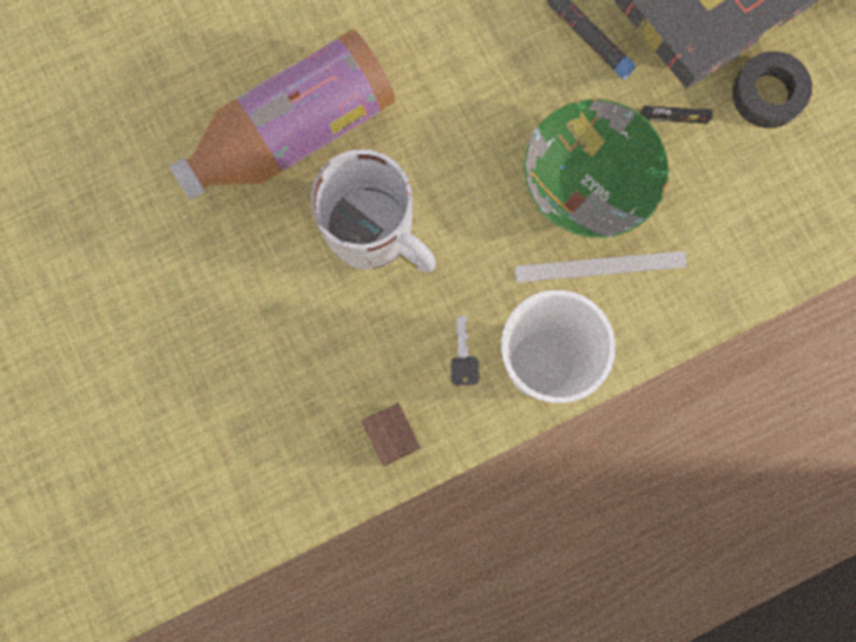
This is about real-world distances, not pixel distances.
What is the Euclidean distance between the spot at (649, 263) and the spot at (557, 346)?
Approx. 101 millimeters.
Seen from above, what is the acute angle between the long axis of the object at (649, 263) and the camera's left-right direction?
Approx. 5 degrees.
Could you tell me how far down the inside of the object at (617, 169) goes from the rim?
Approx. 33 millimeters.
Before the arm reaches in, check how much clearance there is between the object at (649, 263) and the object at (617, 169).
Approx. 26 millimeters.
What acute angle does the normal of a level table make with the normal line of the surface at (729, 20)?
Approx. 11 degrees.
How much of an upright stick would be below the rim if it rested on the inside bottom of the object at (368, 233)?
Approx. 84 millimeters.
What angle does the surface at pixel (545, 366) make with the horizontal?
Approx. 0 degrees.
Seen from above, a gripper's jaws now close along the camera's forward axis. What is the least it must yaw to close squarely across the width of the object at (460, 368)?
Approx. 88 degrees.
